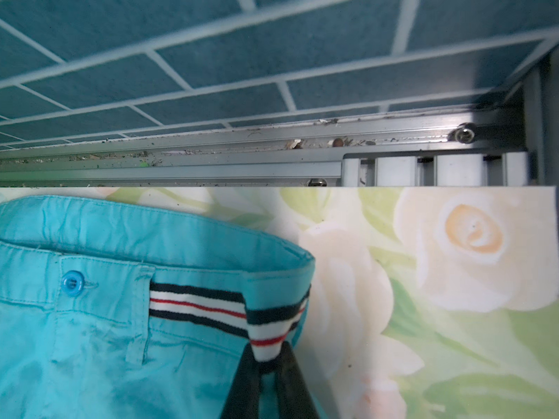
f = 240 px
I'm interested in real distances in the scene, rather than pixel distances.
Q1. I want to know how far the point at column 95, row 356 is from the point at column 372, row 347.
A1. approx 16.8 cm

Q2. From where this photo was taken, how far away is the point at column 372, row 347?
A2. Depth: 11.8 cm.

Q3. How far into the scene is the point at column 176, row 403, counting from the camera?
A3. Maybe 12.6 cm.

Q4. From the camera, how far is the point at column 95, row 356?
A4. Approximately 14.0 cm.

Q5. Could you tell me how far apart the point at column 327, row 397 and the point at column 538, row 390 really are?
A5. approx 8.4 cm

